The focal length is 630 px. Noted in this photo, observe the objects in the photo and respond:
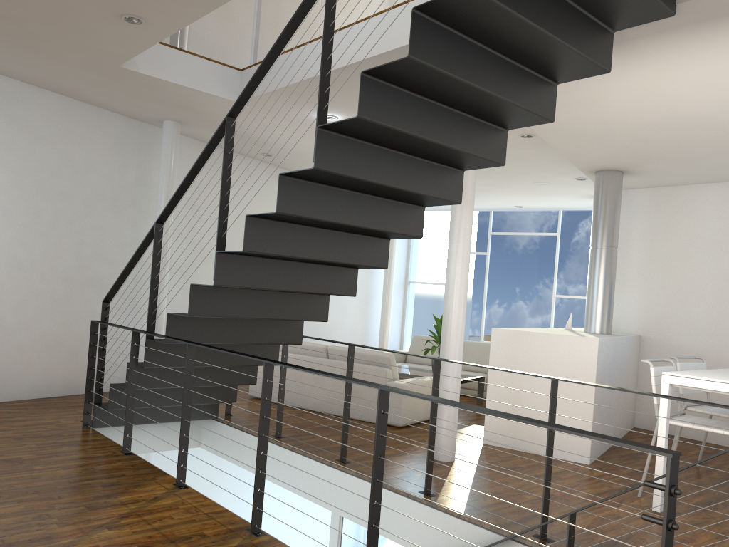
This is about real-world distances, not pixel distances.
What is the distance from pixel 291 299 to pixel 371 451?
1.18 meters

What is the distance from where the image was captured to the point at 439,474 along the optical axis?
368 centimetres

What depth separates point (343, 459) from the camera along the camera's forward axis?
3.80 m

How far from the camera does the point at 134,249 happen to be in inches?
223

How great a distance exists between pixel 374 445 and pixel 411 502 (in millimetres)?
1331

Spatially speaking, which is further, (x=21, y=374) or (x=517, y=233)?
(x=517, y=233)

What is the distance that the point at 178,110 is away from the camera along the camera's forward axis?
5.16 metres

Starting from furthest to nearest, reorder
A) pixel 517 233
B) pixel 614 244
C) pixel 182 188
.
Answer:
1. pixel 517 233
2. pixel 614 244
3. pixel 182 188

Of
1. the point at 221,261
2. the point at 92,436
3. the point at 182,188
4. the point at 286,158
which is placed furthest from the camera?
the point at 286,158

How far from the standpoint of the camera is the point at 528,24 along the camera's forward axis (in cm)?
221

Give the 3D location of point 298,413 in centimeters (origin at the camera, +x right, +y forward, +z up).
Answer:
(-54, 519, -101)

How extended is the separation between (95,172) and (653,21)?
4378 millimetres

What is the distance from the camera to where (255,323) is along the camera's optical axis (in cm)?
380

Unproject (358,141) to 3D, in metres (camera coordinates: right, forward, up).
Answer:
(-0.03, 2.66, 0.63)

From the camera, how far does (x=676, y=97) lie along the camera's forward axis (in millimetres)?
3396

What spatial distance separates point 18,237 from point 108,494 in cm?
271

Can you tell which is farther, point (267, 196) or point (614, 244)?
point (267, 196)

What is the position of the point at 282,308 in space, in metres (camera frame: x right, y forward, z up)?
(-0.47, 3.63, -0.10)

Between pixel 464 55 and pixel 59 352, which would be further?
pixel 59 352

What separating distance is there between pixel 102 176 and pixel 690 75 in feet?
14.5

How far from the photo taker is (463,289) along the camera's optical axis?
401 centimetres

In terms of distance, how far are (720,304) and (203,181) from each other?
4858mm

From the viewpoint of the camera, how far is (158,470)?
333 centimetres
